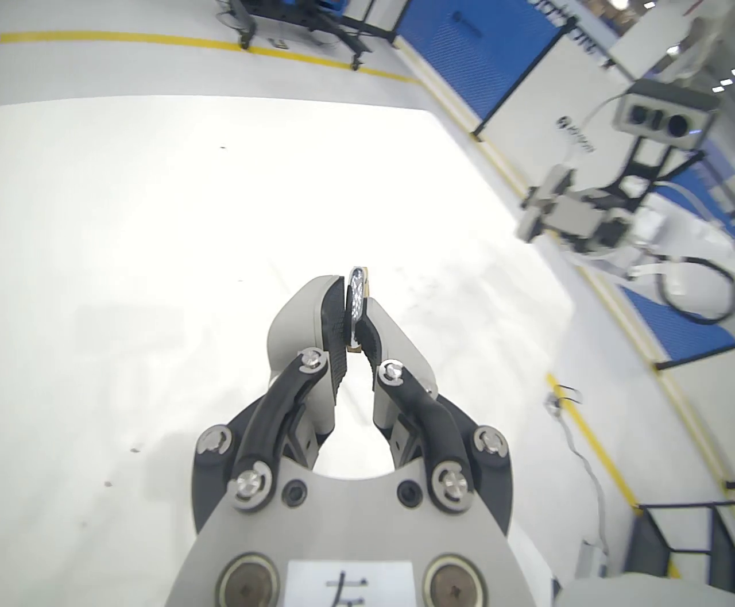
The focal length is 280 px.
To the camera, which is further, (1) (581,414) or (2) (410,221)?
(1) (581,414)

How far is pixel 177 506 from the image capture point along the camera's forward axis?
17.4 centimetres

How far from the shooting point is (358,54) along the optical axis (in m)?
2.12

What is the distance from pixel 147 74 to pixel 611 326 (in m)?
3.76

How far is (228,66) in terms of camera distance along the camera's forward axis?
148.6 centimetres

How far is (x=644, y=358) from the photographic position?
2478 mm

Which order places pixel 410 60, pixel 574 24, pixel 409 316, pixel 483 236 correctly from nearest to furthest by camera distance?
1. pixel 409 316
2. pixel 483 236
3. pixel 574 24
4. pixel 410 60

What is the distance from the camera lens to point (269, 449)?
67mm

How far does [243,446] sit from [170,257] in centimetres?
22.9

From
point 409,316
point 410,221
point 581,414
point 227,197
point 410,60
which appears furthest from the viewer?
point 410,60

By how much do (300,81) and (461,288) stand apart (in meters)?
2.02

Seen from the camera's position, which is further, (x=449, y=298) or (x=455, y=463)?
(x=449, y=298)

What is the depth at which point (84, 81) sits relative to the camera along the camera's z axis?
41.46 inches

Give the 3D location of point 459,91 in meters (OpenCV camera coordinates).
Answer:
(1.056, -2.174, 2.707)

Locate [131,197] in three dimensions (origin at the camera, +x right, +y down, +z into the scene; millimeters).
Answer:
(-206, -97, 239)

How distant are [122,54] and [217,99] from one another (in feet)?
5.28

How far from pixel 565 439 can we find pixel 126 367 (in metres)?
2.02

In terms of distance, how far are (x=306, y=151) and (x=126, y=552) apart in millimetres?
437

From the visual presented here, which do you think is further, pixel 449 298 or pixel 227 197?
pixel 449 298

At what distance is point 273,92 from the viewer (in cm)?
156.4

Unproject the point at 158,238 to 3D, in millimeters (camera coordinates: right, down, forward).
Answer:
(-176, -58, 237)

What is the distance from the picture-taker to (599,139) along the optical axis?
2.08 metres

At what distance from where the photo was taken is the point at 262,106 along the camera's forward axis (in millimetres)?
373
